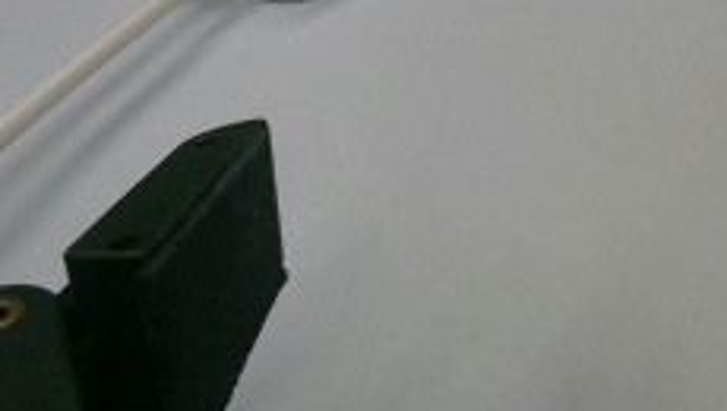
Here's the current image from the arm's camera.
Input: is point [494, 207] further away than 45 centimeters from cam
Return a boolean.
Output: false
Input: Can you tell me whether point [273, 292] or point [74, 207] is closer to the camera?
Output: point [273, 292]
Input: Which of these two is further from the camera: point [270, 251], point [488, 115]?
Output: point [488, 115]
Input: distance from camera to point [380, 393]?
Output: 16 centimeters
